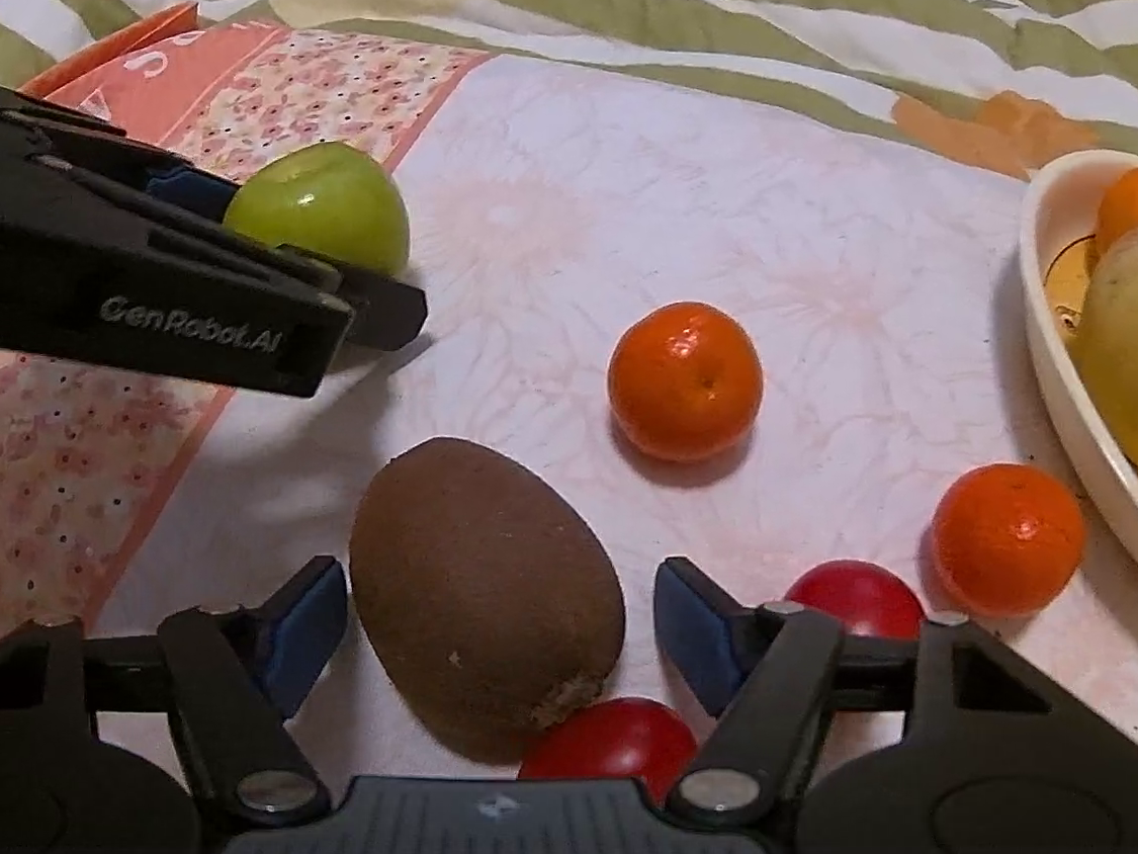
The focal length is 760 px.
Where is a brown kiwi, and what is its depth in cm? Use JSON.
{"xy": [486, 594], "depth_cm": 12.4}
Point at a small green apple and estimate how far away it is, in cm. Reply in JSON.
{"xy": [329, 197], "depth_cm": 18.5}
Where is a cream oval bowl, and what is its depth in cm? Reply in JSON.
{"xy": [1059, 210], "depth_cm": 19.7}
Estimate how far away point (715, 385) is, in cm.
16.3
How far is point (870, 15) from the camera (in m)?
0.610
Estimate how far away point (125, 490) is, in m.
0.190
